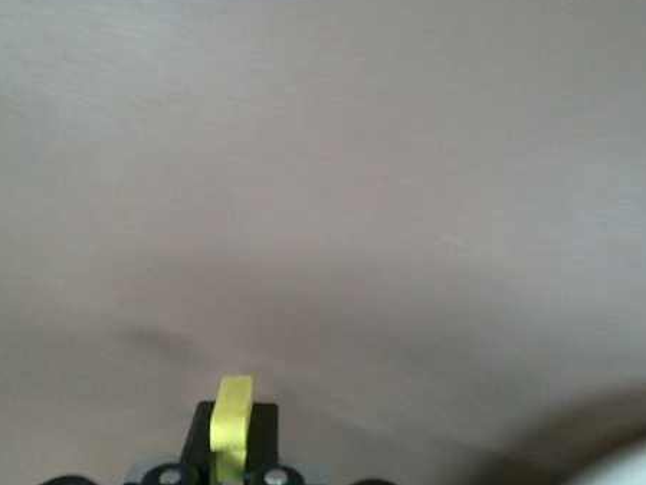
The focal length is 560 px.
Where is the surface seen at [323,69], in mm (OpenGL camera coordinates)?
(0, 55, -178)

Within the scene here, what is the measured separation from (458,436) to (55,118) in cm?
17.2

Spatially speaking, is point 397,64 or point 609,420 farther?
point 609,420

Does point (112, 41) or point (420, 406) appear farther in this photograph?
point (420, 406)

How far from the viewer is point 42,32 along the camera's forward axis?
0.168 metres

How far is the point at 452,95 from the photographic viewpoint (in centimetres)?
18.3

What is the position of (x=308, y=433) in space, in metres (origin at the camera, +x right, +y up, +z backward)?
(-0.005, -0.066, -0.192)

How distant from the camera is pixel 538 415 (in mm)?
199

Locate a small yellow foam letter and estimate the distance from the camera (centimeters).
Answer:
(233,426), 13.8 centimeters

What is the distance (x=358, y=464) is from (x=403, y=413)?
0.078 ft

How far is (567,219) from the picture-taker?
7.58 inches

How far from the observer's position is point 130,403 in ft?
0.606

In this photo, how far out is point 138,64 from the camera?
0.172 metres

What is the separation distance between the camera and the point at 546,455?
0.201 m

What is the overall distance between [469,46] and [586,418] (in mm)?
133

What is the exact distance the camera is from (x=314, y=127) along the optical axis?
0.590ft

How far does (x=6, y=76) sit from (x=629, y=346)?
22.6 centimetres
